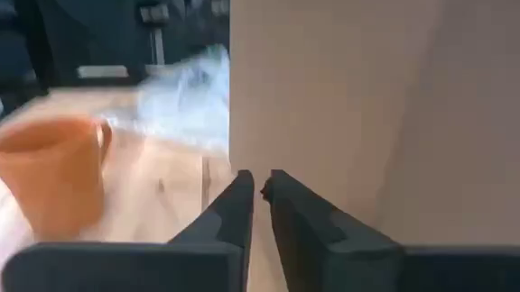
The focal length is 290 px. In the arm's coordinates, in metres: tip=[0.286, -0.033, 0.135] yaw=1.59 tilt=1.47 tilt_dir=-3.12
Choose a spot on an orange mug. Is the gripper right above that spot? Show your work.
Orange mug: pixel (57, 159)
Going straight down, the gripper lands: below the image
Offset right in the image ≈ -0.163 m
Offset up in the image ≈ 0.126 m
Image right, in the arm's axes = (cos(yaw), sin(yaw)) = (cos(1.59), sin(1.59)) = (-0.019, 1.000)
Image up, in the arm's axes = (-sin(yaw), cos(yaw)) = (-1.000, -0.019)
Move = offset right · image right + offset up · image up = -0.163 · (-0.019, 1.000) + 0.126 · (-1.000, -0.019) = (-0.123, -0.165) m
Target = tip + move = (0.286, -0.033) + (-0.123, -0.165) = (0.163, -0.198) m
Length of the move = √((-0.123)² + (-0.165)²) = 0.206 m
Lined up (within 0.02 m)? 0.206 ≥ 0.02, so no
